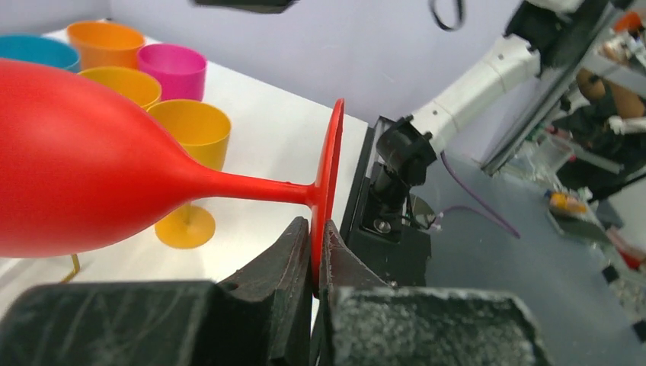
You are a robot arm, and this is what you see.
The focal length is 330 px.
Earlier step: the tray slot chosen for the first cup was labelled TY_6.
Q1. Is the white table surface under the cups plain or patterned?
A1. Plain

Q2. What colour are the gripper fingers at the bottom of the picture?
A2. Black

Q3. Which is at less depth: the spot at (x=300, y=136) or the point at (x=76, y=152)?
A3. The point at (x=76, y=152)

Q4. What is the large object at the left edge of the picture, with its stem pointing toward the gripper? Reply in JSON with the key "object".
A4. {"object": "goblet"}

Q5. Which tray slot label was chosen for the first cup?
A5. The slot chosen for the first cup was labelled TY_6.

